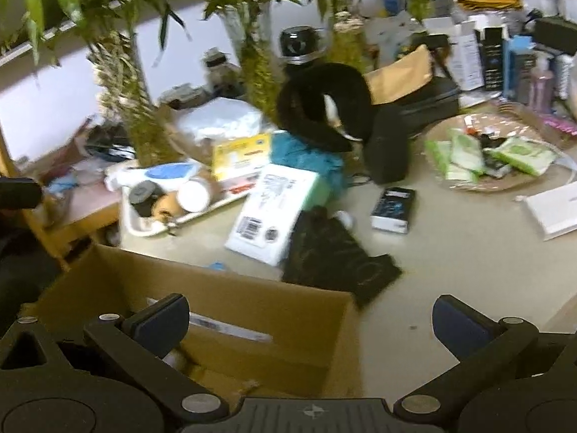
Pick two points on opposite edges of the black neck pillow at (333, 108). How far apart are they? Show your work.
Actual span ≈ 14.1 cm
Endpoints: (277, 108), (373, 108)
Span in the image = 373 − 277 = 96 px
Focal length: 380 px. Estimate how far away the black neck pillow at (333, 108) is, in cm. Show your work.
Depth = focal length × actual span ÷ span in the image = 380 × 14.1 ÷ 96 = 55.8 cm
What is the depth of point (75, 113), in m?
1.000
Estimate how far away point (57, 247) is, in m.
0.804
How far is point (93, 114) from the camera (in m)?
1.015
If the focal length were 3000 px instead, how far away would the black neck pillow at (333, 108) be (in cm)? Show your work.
Depth = focal length × actual span ÷ span in the image = 3000 × 14.1 ÷ 96 = 440.6 cm
